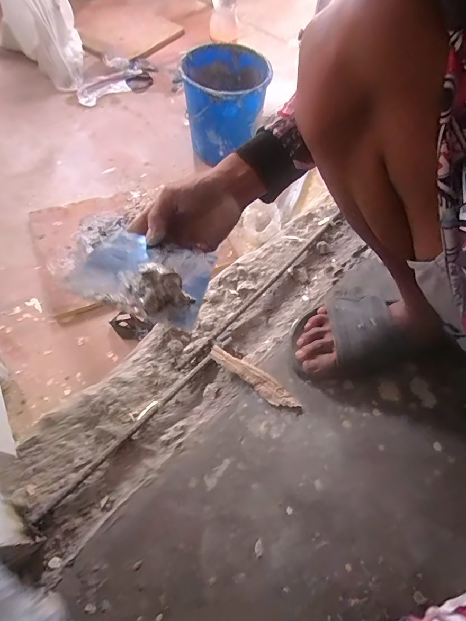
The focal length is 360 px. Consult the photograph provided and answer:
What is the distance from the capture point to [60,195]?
104.1 cm

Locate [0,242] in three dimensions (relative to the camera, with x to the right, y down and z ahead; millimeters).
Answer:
(-625, -183, 967)

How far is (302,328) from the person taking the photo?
1.819 ft

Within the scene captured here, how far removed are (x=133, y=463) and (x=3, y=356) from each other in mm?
517

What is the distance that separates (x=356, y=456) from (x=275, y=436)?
0.110 m

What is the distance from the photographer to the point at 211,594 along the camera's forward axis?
40.1cm

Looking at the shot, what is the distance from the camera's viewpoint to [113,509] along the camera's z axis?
437mm

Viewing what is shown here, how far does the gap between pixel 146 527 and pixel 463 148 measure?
0.494 meters

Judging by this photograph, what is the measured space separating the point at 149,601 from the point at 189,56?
1228mm

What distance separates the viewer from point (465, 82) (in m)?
0.240

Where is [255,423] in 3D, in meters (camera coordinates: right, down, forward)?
(0.031, 0.158, 0.501)

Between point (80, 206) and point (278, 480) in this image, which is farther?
point (80, 206)

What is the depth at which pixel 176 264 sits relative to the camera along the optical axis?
1.243 feet

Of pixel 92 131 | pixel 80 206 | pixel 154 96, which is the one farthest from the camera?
pixel 154 96

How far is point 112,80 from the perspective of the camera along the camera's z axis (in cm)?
137.1

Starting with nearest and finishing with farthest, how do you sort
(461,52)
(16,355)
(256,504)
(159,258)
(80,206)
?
(461,52), (159,258), (256,504), (16,355), (80,206)

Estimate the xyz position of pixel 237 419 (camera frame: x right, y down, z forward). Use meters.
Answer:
(0.006, 0.151, 0.501)

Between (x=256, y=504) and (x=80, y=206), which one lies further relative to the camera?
(x=80, y=206)

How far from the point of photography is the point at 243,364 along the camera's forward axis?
1.742 ft

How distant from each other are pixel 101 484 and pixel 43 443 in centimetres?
9.8

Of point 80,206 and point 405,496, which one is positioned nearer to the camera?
point 405,496

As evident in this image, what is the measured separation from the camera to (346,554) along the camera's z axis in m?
0.426

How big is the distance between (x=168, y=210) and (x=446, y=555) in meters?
0.513
